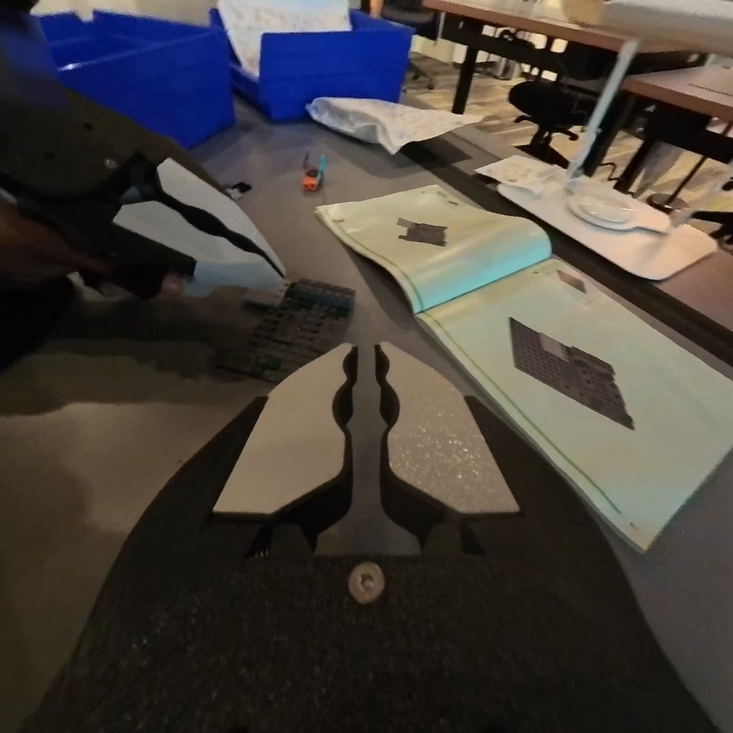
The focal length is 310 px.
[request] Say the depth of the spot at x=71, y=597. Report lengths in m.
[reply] Approx. 0.137 meters.
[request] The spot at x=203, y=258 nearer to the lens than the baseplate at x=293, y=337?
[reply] Yes.
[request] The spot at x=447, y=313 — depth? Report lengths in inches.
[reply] Approx. 10.0 inches.
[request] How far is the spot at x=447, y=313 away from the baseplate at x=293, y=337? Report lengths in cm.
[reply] Approx. 12.6 centimeters.
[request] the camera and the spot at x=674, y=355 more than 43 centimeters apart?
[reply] No.
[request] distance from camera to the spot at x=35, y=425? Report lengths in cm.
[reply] Approx. 18.2 centimeters.
